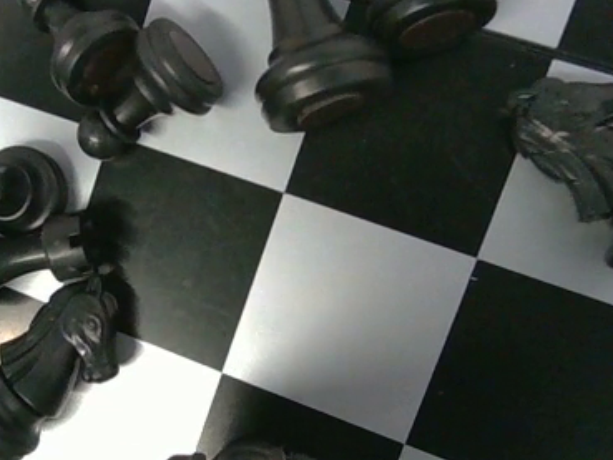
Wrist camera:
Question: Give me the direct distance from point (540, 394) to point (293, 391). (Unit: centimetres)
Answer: 3.8 cm

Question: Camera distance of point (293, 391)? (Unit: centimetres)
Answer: 10.6 cm

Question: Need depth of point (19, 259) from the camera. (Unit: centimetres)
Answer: 9.9 cm

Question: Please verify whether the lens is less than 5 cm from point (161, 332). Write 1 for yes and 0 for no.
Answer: 0

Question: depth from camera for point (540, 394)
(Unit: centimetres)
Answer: 10.3 cm

